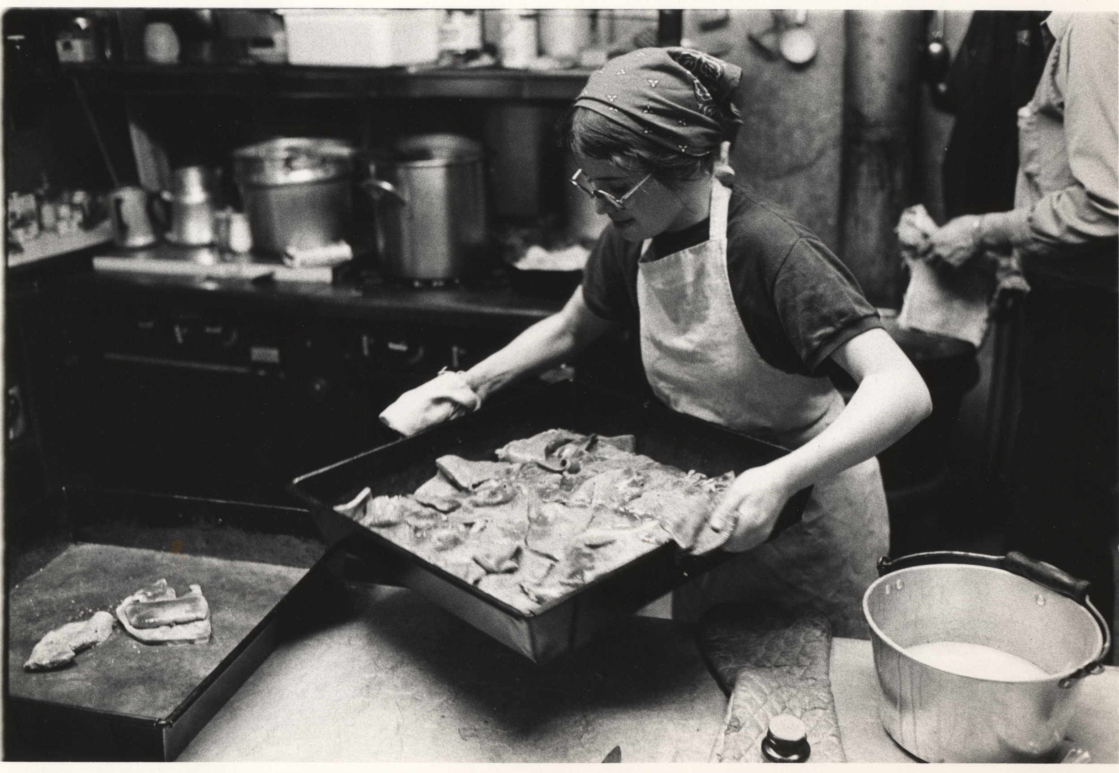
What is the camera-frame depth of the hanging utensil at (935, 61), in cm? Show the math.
Opposite edges: (934, 11), (938, 108)
Actual size across the view ≈ 37.7 cm
Size in pixels = √((938 − 934)² + (108 − 11)²) = 97 px
Focal length ≈ 980 px
Distance from the camera = focal length × actual size / size in pixels = 980 × 37.7 / 97 = 380.9 cm
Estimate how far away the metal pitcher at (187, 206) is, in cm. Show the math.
Opposite edges: (185, 167), (188, 246)
Actual size across the view ≈ 33.4 cm
Size in pixels = √((188 − 185)² + (246 − 167)²) = 79 px
Distance from the camera = focal length × actual size / size in pixels = 980 × 33.4 / 79 = 414.3 cm
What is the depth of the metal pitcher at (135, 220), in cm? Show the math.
Opposite edges: (124, 186), (137, 248)
Actual size across the view ≈ 26.6 cm
Size in pixels = √((137 − 124)² + (248 − 186)²) = 63 px
Distance from the camera = focal length × actual size / size in pixels = 980 × 26.6 / 63 = 413.8 cm
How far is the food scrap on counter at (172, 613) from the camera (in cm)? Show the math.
Opposite edges: (115, 611), (209, 611)
Actual size across the view ≈ 18.0 cm
Size in pixels = 209 − 115 = 94 px
Distance from the camera = focal length × actual size / size in pixels = 980 × 18.0 / 94 = 187.7 cm
